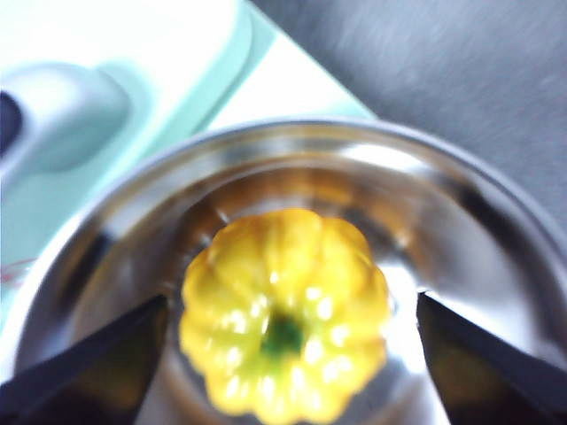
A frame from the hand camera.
end effector advance needed to reach the yellow-orange pumpkin: 0.005 m
sideways and up-down end effector shift to the yellow-orange pumpkin: left by 0.003 m / down by 0.005 m
